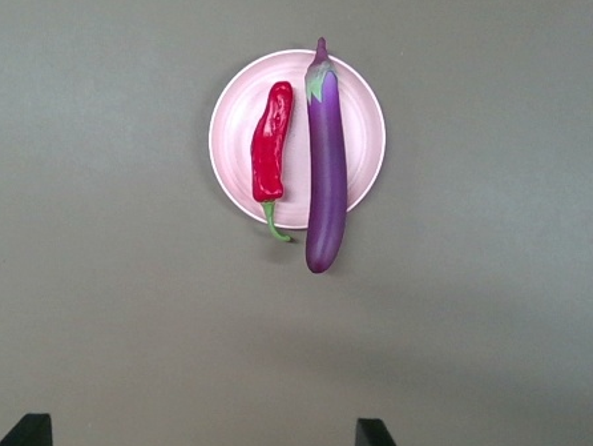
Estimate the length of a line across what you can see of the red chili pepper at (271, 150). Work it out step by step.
Real size ~ 16.1 cm
Opposite edges: (270, 230), (273, 85)
Size in pixels = sqrt((273 - 270)**2 + (230 - 85)**2) = 145 px
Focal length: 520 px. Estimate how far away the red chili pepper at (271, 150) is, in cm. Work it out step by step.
Depth = focal length * real size / size in pixels = 520 * 16.1 / 145 = 57.7 cm
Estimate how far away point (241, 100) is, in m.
0.59
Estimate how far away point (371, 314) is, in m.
0.63
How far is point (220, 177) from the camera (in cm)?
59.0
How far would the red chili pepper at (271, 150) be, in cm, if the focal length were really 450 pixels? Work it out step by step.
Depth = focal length * real size / size in pixels = 450 * 16.1 / 145 = 50.0 cm
